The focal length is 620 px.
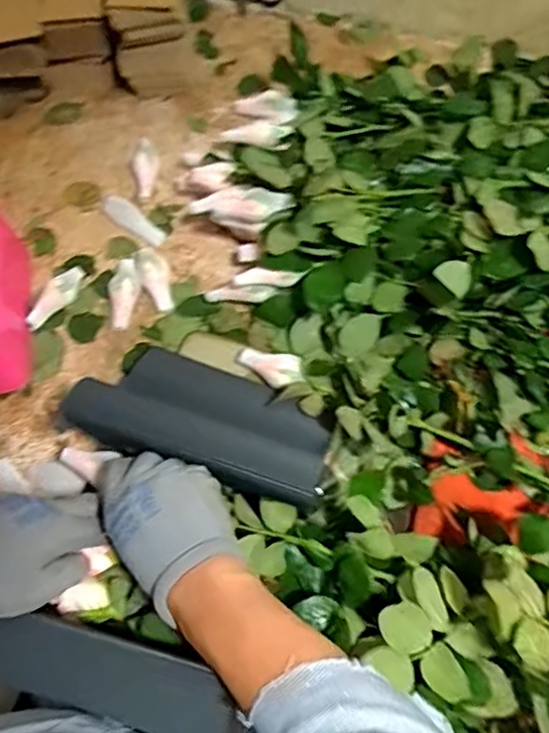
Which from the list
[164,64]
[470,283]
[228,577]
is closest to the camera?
[228,577]

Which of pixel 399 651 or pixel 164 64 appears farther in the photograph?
pixel 164 64

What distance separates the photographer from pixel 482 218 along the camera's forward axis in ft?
2.124

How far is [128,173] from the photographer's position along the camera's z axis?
30.53 inches

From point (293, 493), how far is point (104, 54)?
0.660 metres

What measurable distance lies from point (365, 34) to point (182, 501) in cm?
78.5

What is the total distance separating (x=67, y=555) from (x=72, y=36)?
645 millimetres

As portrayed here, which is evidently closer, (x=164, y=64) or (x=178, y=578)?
(x=178, y=578)

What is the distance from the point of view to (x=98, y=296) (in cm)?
71.6

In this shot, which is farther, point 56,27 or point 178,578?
point 56,27

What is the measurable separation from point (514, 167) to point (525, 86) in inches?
6.31

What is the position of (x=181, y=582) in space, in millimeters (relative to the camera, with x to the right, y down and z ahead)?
(-62, 144, 413)

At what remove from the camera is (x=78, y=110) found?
827mm

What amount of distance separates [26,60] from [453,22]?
595 millimetres

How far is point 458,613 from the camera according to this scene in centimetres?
48.1

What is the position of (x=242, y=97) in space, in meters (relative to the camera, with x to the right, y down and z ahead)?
(-0.045, -0.379, 0.854)

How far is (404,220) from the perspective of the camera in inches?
25.94

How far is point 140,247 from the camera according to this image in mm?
731

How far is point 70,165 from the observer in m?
0.783

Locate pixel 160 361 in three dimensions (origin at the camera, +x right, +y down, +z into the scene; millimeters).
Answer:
(-114, -5, 606)

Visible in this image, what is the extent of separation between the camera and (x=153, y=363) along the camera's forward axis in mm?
605

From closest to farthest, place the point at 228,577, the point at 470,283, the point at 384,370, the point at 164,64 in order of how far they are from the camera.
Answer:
1. the point at 228,577
2. the point at 470,283
3. the point at 384,370
4. the point at 164,64

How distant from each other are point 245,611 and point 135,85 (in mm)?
682
